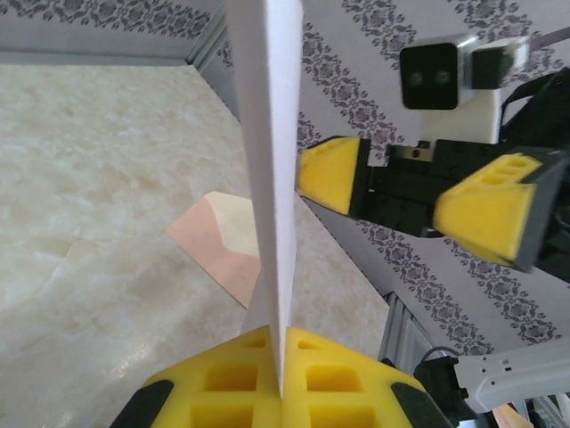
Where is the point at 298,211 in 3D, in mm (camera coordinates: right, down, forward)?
(42, -11, 749)

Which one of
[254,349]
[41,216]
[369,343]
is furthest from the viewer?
[369,343]

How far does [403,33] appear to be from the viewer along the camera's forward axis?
65.4 cm

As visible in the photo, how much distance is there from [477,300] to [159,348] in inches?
27.28

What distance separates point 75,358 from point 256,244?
1.058 feet

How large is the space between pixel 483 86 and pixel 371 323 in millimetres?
579

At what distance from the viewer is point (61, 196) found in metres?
0.401

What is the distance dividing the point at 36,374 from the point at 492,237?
14.05 inches

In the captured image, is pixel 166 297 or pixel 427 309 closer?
pixel 166 297

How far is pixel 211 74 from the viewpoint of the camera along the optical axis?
2.749ft

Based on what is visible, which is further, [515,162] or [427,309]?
[427,309]

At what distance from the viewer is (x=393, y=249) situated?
811mm

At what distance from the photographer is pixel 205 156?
631 mm

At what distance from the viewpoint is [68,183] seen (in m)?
0.416

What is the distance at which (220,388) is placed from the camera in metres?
0.075

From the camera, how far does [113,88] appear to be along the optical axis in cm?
56.1

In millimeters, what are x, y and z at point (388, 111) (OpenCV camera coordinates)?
(224, -216, 713)
